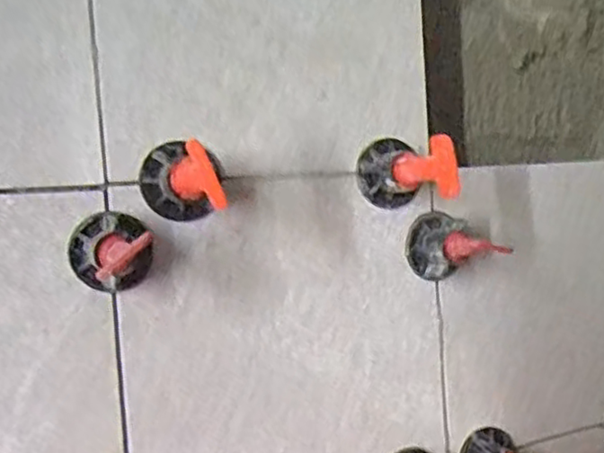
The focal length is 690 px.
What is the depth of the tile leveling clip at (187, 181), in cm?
26.7
